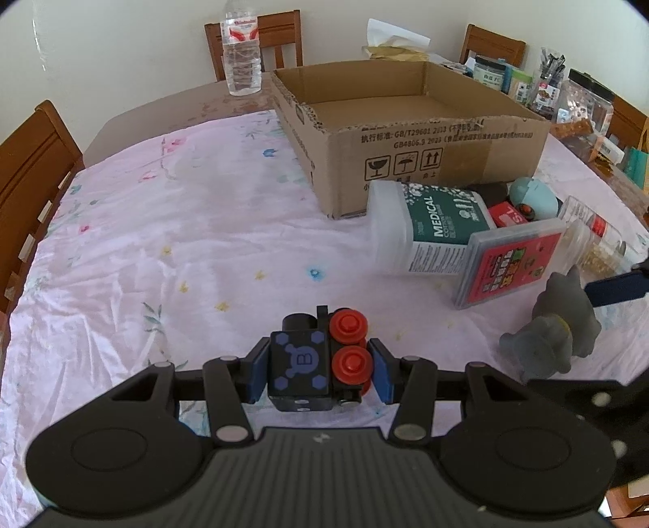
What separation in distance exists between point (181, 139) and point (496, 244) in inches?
14.88

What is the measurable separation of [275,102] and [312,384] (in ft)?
1.125

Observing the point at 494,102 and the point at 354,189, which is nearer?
the point at 354,189

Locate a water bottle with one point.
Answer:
(241, 53)

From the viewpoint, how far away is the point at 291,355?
0.432ft

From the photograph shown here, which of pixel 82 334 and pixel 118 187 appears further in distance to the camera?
pixel 118 187

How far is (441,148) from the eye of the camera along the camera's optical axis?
0.207 meters

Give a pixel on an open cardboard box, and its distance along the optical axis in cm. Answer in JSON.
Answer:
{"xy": [405, 134], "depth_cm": 18.9}

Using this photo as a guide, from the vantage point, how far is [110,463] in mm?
41

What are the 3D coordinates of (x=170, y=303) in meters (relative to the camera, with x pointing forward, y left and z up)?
(0.185, 0.101, -0.020)

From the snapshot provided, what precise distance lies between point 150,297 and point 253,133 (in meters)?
0.247

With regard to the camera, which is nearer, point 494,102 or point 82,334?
point 82,334

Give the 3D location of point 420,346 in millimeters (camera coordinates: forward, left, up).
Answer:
(165, -58, -42)

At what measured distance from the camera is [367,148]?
0.621ft

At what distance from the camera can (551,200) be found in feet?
0.684

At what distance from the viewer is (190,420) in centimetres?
13.7

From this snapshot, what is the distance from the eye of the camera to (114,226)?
0.786 feet

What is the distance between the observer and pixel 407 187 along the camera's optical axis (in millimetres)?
191

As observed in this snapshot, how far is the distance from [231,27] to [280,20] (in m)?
0.805
